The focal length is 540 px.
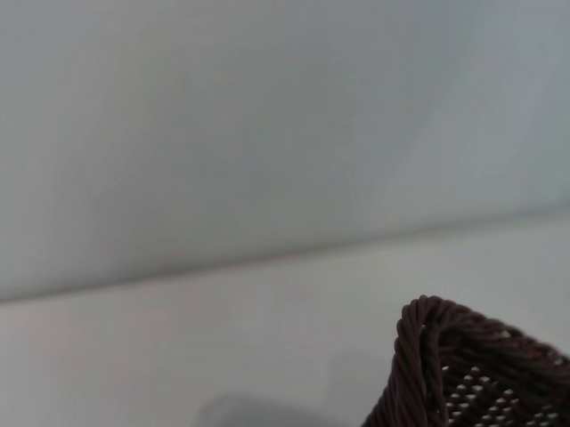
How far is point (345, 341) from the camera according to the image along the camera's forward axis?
1.486 feet

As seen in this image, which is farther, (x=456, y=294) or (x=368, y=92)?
(x=456, y=294)

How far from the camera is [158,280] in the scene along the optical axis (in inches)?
16.57

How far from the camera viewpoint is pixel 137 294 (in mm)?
402

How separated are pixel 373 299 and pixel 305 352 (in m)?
0.118

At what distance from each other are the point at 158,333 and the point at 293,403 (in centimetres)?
10.6

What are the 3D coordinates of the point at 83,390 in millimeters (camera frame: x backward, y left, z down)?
(-326, 116, 104)

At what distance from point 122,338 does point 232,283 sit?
11.2 cm

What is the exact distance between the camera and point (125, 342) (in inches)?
14.31

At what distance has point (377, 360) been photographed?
1.481 feet

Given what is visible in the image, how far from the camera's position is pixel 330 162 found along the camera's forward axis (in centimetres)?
43.5

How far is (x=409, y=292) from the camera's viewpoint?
551mm

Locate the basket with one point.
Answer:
[436, 357]

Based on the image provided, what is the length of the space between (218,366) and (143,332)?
5.7 cm

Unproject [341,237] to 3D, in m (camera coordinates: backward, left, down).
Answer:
(-0.513, -0.059, 0.021)

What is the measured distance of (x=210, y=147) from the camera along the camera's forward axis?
1.196ft
